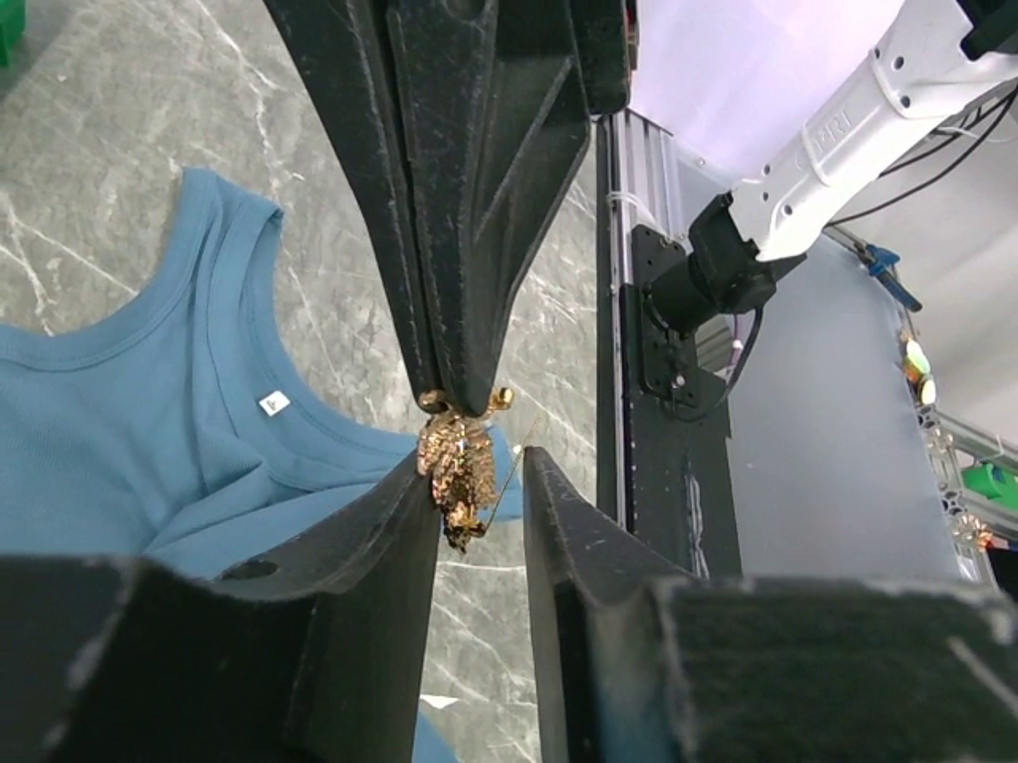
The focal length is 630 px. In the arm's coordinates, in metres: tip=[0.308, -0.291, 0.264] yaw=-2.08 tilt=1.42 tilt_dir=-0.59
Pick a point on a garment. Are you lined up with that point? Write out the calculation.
Garment: at (143, 445)
Going straight down, the gripper lands at: (282, 612)
Error right in the picture: about -0.089 m
Error up in the picture: about 0.076 m
Picture right, in the arm's axes = (cos(yaw), sin(yaw)) = (cos(-2.08), sin(-2.08)) = (-0.487, -0.873)
Picture up, in the arm's axes = (-sin(yaw), cos(yaw)) = (0.873, -0.487)
Move = error right * picture right + error up * picture up = -0.089 * (-0.487, -0.873) + 0.076 * (0.873, -0.487) = (0.110, 0.041) m
New position = tip + move = (0.308, -0.291) + (0.110, 0.041) = (0.418, -0.250) m
Distance to move = sqrt(0.110^2 + 0.041^2) = 0.117 m
Lined up (within 0.02 m)? 0.117 >= 0.02, so no
